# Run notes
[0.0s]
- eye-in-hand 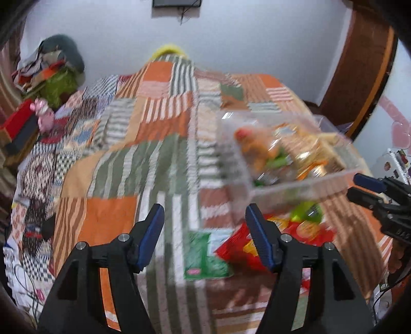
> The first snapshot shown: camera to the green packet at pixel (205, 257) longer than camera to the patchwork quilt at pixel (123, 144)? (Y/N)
N.
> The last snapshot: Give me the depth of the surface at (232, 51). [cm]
124.7 centimeters.
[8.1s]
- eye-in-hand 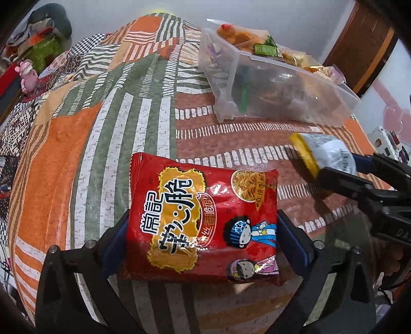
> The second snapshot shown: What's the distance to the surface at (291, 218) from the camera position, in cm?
10.8 centimeters.
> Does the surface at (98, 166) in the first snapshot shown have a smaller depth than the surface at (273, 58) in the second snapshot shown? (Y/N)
N.
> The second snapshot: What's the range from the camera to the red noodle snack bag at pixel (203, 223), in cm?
8.5 centimeters.
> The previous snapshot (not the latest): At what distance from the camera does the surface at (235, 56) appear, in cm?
129.0 centimeters.
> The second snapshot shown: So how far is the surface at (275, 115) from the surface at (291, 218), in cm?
12.1 centimeters.
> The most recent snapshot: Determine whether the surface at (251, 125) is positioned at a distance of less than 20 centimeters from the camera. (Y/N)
Y.
